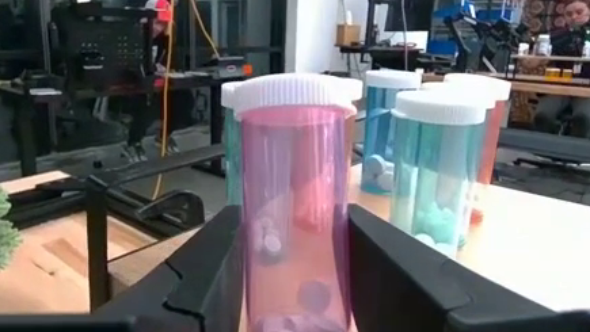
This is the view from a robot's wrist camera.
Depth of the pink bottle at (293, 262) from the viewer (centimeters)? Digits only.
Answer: 9
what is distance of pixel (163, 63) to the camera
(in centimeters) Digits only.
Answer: 249
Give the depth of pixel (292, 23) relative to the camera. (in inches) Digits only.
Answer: 191
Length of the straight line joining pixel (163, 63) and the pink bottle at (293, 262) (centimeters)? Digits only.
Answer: 260
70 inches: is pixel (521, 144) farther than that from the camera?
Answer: Yes.
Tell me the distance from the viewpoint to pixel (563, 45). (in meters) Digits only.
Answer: 2.80
